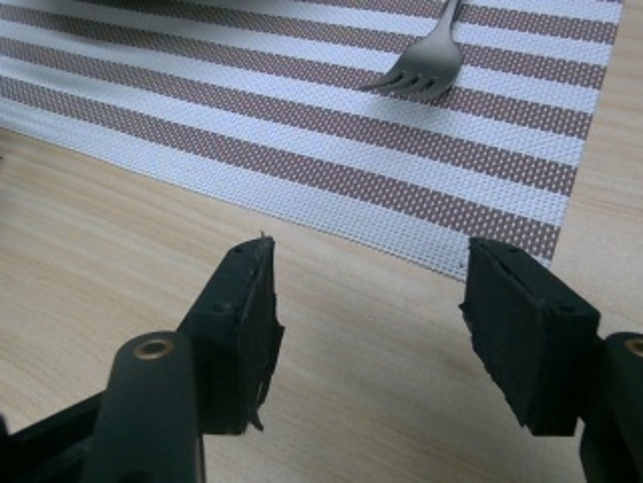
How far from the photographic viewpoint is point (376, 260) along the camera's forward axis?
0.134 meters

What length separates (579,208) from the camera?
5.08 inches

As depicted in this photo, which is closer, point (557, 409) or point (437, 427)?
point (557, 409)

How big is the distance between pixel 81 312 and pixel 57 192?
5.6 cm

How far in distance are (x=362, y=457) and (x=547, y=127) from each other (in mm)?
118

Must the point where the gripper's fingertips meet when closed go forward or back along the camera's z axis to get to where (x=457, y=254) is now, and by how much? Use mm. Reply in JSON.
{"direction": "forward", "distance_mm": 18}

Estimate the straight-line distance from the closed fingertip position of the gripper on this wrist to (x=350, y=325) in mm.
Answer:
22

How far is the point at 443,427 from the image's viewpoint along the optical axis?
4.34 inches

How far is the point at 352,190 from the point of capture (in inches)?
5.78

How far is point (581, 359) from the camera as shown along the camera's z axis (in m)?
0.069

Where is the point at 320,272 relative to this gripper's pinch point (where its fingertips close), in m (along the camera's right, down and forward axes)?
(-0.012, 0.001, 0.024)

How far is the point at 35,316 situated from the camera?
0.148 metres

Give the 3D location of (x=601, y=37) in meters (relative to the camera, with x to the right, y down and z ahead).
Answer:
(0.103, -0.075, 0.156)

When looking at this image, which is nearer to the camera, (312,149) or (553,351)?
(553,351)

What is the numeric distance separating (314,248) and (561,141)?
3.45 inches

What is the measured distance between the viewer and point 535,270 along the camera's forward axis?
3.18 inches

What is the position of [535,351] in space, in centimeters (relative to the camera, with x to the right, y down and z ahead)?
(3.5, 1.8, 7.1)

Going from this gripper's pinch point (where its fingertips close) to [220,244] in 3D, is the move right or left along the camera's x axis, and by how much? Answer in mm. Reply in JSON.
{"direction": "left", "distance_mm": 46}

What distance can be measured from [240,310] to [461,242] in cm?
8.3

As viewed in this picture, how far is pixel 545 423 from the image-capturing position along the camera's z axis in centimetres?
7.3

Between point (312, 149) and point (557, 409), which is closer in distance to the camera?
point (557, 409)

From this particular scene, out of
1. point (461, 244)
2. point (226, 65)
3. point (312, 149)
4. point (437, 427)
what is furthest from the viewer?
point (226, 65)

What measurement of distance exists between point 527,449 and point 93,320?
133 mm

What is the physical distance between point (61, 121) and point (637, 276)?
0.222 m

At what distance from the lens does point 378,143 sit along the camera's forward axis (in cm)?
15.3

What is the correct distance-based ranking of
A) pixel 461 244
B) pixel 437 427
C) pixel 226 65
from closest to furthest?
pixel 437 427, pixel 461 244, pixel 226 65

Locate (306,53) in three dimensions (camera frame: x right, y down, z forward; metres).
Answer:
(-0.006, -0.078, 0.181)
